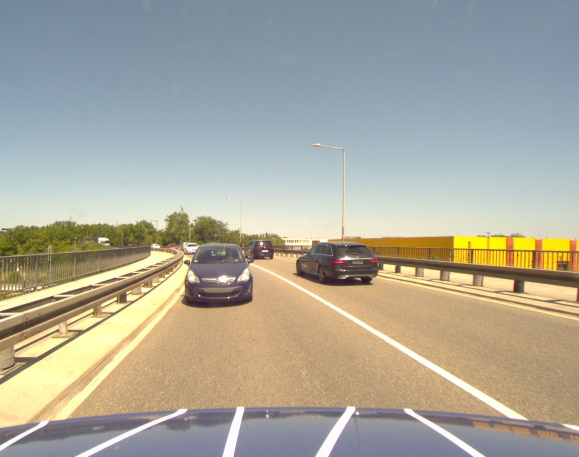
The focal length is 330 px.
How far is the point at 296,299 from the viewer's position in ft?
29.1

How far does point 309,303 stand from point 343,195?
18609 mm

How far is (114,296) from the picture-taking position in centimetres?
582

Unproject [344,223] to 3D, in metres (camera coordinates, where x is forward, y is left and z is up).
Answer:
(25.96, -3.99, 0.34)

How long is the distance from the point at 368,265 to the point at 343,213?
16.0 metres

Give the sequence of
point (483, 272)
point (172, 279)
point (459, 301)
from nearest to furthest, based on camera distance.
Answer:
point (459, 301), point (483, 272), point (172, 279)

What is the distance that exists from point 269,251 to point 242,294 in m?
18.0

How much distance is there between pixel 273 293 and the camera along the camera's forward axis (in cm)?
992

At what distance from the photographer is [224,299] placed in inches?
289

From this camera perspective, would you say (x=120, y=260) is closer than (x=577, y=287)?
No

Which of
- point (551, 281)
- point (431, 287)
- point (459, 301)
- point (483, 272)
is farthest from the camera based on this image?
point (431, 287)

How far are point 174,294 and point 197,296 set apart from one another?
280cm

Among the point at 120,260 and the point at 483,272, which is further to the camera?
the point at 120,260

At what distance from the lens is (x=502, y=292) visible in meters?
9.61

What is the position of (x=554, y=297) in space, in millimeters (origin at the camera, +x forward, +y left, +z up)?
(8994, -6352, -1714)

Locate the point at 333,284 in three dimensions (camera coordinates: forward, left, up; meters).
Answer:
(10.62, -1.34, -1.78)

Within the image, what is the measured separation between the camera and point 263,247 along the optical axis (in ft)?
84.1

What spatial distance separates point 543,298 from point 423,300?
2694 millimetres

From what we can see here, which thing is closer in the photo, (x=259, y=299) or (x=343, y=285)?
(x=259, y=299)

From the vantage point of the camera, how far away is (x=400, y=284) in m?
11.9

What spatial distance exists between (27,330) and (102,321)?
298cm

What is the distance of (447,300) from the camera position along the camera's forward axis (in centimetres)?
889

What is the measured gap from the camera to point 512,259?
1243cm
